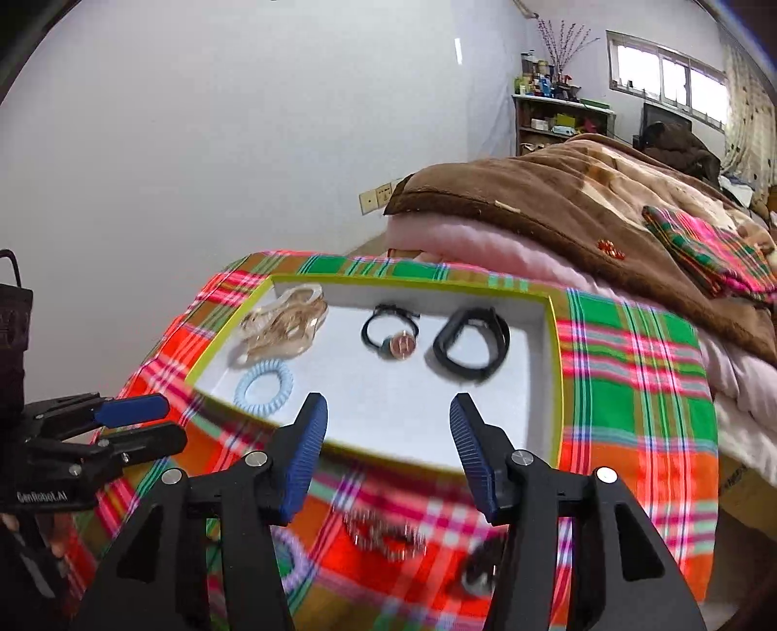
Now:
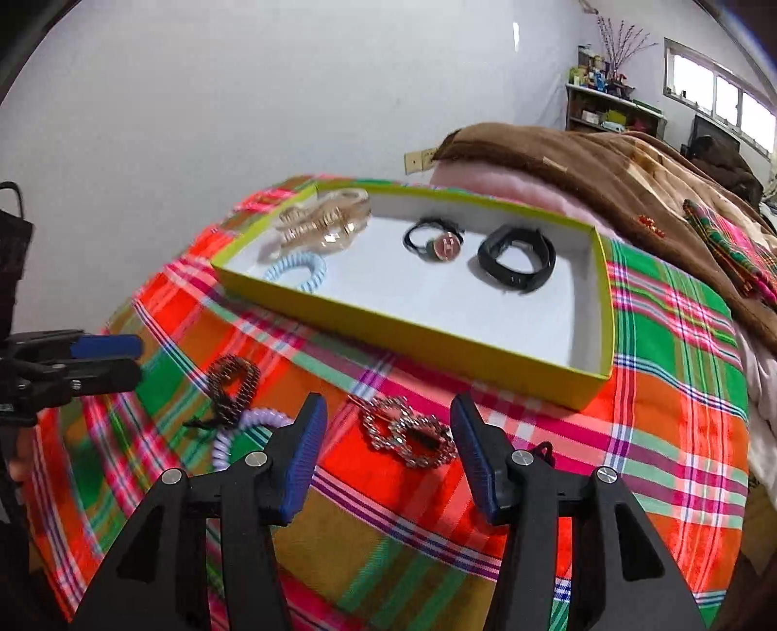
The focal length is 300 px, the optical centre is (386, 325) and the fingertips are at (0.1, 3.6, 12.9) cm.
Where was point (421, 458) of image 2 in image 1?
[398, 552]
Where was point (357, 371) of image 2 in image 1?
[336, 482]
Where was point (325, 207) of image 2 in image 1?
[282, 313]
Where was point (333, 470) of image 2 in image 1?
[328, 565]
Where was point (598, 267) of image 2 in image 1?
[552, 341]
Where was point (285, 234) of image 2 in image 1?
[250, 343]
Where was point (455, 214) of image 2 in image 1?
[410, 299]
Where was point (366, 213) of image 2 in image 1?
[323, 309]
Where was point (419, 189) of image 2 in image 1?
[372, 274]
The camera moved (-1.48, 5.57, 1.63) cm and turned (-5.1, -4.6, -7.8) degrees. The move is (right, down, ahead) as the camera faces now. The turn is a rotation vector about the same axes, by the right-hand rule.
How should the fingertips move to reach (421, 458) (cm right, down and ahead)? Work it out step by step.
Same point in image 1: (398, 552)
Lens distortion: too large to triangulate
Depth ≈ 12.7 cm
Right of the camera ≈ 1.6 cm
Down from the camera ≈ 6.1 cm
From the fingertips = (right, down, depth) - fingertips = (1.6, 6.1, 12.7) - (0.1, 3.6, 12.9) = (1.5, 2.5, -0.2) cm
Between the fingers? no
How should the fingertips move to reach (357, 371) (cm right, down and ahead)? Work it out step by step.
Same point in image 1: (336, 482)
Lens distortion: too large to triangulate
Depth ≈ 16.5 cm
Right of the camera = (x - centre x) · depth / focal length = (357 - 386) · 16.5 / 300 = -1.6 cm
Down from the camera = (y - centre y) · depth / focal length = (371 - 325) · 16.5 / 300 = 2.5 cm
From the fingertips = (right, down, depth) - fingertips = (-1.6, 2.5, 16.5) - (0.1, 3.6, 12.9) = (-1.7, -1.1, 3.6) cm
Between the fingers? no
